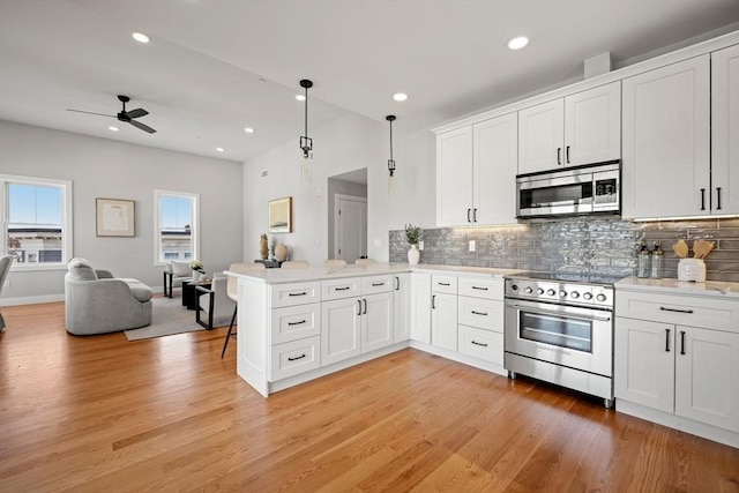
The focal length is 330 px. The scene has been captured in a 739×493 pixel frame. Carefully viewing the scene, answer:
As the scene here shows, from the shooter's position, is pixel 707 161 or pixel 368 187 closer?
pixel 707 161

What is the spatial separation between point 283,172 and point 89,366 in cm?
496

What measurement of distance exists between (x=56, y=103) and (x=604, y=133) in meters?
7.35

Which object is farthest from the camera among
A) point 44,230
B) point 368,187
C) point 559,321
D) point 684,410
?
point 44,230

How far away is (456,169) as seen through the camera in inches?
141

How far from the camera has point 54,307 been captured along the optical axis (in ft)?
19.3

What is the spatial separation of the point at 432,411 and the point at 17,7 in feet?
16.1

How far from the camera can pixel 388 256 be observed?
4770 mm

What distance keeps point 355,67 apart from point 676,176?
2.63m

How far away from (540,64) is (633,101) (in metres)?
0.81

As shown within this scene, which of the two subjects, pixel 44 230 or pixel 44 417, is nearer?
pixel 44 417

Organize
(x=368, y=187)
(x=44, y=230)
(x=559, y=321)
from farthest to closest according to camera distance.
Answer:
1. (x=44, y=230)
2. (x=368, y=187)
3. (x=559, y=321)

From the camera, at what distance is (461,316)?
3209mm

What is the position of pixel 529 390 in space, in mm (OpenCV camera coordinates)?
(1303, 1176, 2672)

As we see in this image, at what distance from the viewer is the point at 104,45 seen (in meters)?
3.51

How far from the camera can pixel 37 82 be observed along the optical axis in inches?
175

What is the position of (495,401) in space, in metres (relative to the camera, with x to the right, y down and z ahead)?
(0.96, 1.18, 2.49)

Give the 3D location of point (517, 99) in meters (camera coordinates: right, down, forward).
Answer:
(1.59, -1.58, 3.52)

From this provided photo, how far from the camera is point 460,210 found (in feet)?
11.6

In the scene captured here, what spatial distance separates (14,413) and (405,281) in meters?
3.26

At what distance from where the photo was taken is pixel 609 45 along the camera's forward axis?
8.54ft

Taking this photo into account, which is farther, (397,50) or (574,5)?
(397,50)

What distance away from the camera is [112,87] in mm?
4535
